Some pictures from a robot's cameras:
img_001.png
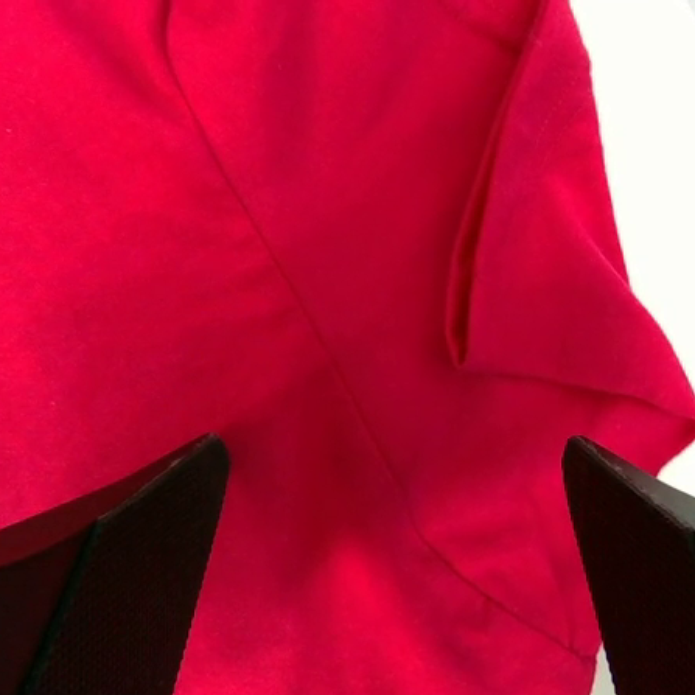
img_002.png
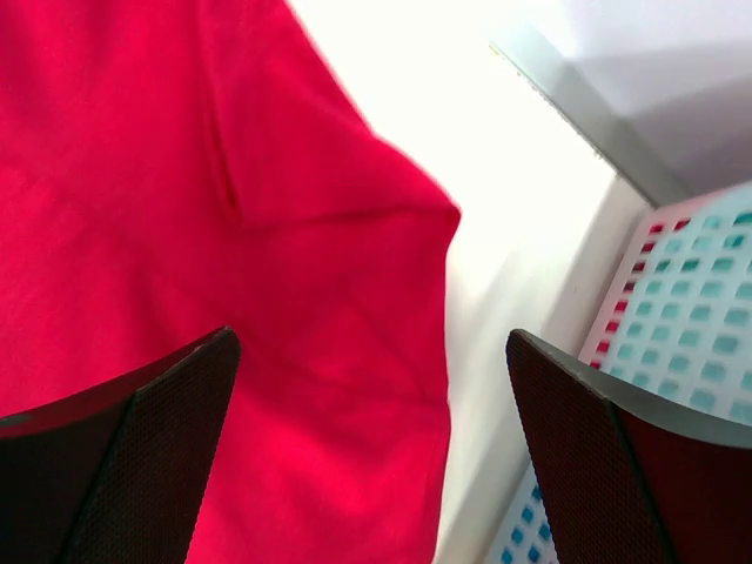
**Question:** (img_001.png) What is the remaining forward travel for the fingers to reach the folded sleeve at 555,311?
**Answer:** 37 mm

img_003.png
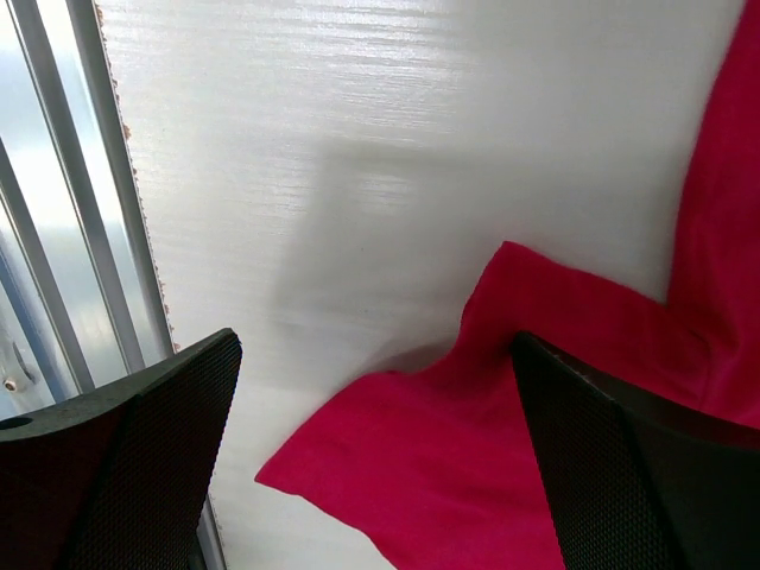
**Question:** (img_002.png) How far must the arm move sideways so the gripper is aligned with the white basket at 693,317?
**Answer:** Right 121 mm

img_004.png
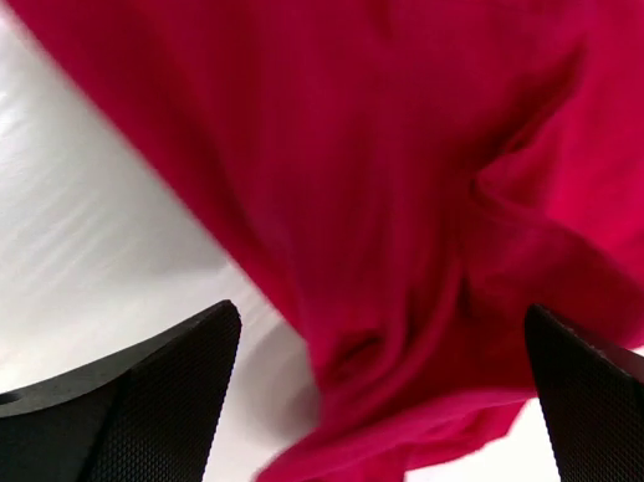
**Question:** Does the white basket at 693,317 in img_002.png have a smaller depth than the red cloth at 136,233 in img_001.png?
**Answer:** Nope

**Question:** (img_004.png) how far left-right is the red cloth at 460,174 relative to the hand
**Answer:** Right 28 mm

